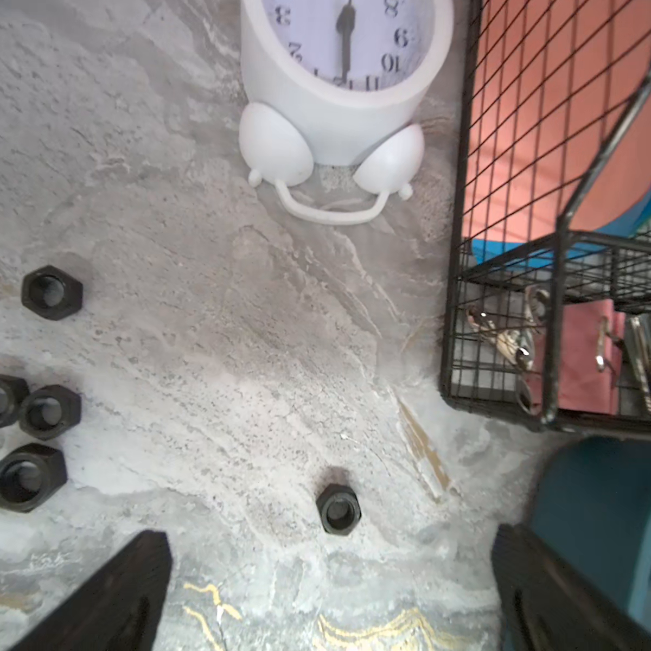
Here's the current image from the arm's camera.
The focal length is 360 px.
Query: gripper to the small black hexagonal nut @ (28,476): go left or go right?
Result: left
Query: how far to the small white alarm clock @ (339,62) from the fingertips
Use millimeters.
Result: 164 mm
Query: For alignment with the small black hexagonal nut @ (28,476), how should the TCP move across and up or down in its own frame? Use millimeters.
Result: left: 120 mm and down: 24 mm
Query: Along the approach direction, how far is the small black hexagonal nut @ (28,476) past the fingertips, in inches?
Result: 1.7 in
